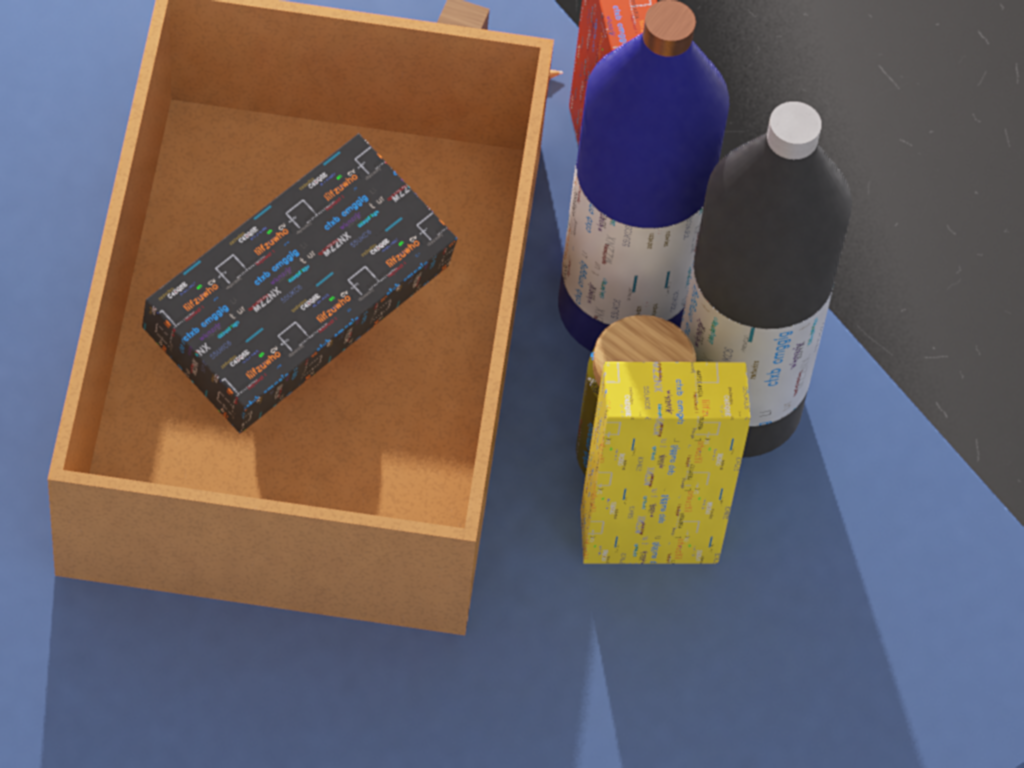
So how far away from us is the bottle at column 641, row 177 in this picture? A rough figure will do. 2.4m
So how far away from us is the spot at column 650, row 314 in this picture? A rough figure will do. 2.5m
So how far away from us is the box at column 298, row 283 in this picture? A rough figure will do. 2.4m
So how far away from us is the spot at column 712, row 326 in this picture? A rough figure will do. 2.4m
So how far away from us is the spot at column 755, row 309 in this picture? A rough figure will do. 2.4m
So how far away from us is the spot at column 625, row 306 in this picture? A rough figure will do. 2.5m
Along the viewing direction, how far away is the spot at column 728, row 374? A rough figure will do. 2.3m
